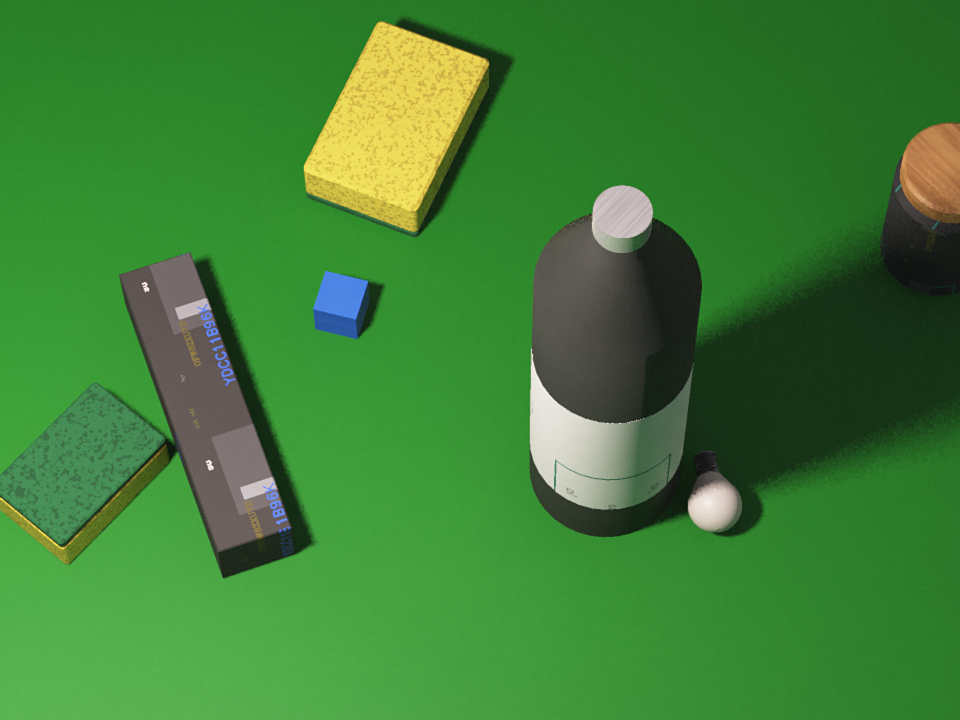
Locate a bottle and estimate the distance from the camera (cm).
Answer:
(611, 366), 173.8 cm

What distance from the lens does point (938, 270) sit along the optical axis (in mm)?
1972

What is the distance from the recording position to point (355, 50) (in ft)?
6.839

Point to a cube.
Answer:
[341,305]

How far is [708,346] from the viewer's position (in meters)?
1.993

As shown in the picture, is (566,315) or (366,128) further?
(366,128)

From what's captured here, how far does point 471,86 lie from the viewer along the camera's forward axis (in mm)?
2031

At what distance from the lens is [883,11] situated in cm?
209.5

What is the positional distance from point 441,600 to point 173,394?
195 mm

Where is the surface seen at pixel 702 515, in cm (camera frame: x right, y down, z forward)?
(12.7, 8.9, 191.9)

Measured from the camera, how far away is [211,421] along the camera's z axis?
192.9cm

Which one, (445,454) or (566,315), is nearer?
(566,315)

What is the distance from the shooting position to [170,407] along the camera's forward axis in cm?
193.3

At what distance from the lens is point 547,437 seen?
73.11 inches

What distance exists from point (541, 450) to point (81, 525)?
10.47 inches

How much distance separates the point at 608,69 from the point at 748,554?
334mm

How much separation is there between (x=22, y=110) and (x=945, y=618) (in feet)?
2.107

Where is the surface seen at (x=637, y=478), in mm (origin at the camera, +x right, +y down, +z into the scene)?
(88, 66, 1871)
